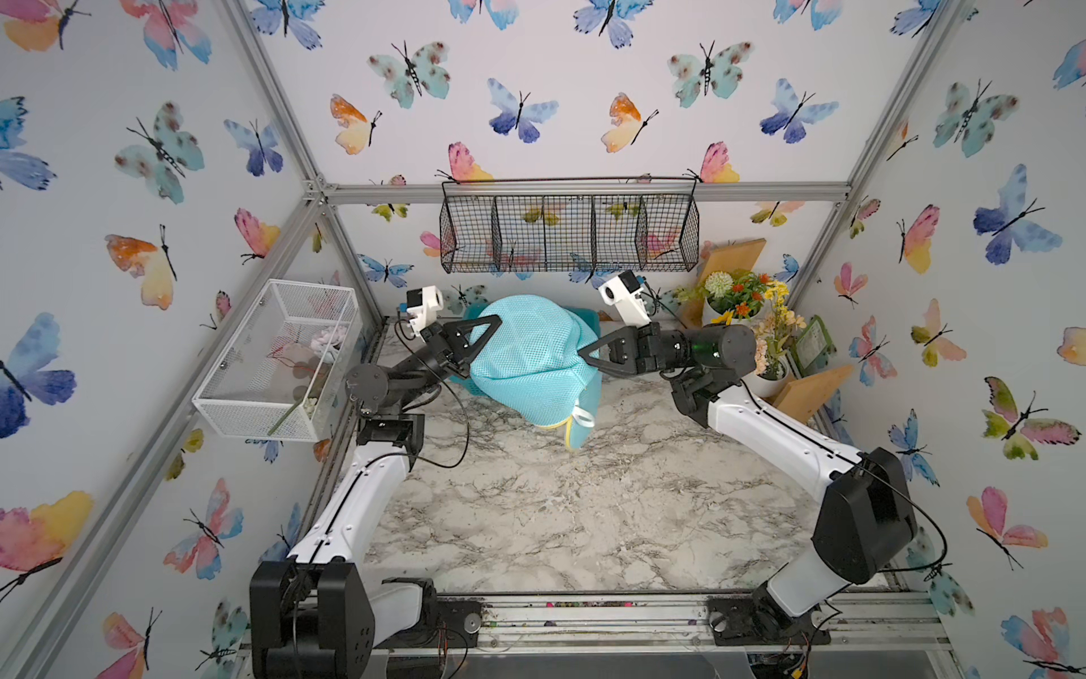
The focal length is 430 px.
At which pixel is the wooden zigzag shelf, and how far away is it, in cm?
(741, 257), 99.9 cm
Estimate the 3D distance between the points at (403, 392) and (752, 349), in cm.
46.1
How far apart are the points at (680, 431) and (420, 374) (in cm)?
64.9
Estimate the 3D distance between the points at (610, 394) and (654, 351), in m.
0.54
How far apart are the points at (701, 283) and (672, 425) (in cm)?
34.8
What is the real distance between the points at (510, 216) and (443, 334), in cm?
48.4
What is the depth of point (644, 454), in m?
0.97
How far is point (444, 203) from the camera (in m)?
0.94
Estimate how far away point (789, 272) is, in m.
1.15
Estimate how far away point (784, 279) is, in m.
1.17
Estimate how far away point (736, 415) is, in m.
0.56
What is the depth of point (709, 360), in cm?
55.6
